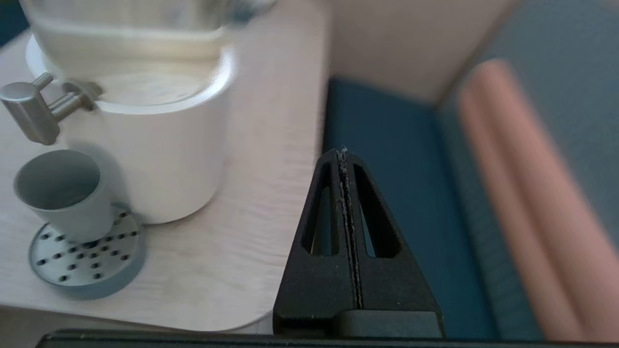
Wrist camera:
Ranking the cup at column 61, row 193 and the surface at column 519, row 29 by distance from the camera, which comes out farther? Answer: the surface at column 519, row 29
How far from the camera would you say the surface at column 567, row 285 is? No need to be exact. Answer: 700 millimeters
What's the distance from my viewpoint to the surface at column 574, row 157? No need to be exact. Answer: 792 millimeters
